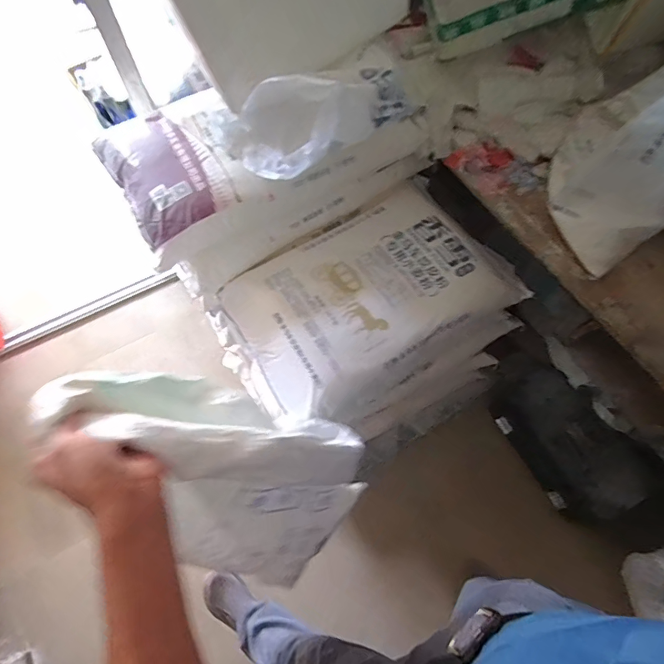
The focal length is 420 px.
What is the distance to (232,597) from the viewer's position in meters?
1.14

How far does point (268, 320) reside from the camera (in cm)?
104.2

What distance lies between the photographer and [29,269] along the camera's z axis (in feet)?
5.88

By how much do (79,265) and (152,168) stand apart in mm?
1036

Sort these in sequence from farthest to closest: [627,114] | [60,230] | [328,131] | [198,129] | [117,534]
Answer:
[60,230] → [627,114] → [198,129] → [328,131] → [117,534]

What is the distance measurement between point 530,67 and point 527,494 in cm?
136.0

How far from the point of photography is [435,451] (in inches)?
61.84

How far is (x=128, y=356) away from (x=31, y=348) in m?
0.37

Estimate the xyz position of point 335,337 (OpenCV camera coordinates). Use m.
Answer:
(0.009, 0.013, 0.994)

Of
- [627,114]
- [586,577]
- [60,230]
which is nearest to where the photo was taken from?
[627,114]

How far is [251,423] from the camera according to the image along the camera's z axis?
58.2 centimetres

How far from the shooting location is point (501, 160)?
1160 millimetres

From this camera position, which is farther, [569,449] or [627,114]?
[569,449]

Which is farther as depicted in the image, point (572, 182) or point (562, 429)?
point (562, 429)

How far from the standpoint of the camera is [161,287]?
170.1cm

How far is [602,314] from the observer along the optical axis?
0.96 meters

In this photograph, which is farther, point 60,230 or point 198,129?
point 60,230

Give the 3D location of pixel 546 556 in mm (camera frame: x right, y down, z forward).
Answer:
(707, 740, 1390)

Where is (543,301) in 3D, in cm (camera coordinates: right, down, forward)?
(63.8, -9.1, 127.4)

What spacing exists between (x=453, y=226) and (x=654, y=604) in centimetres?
127.8

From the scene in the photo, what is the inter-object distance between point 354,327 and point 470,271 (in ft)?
1.16

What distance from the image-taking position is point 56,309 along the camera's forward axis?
1.64 meters

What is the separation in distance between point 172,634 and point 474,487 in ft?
4.55
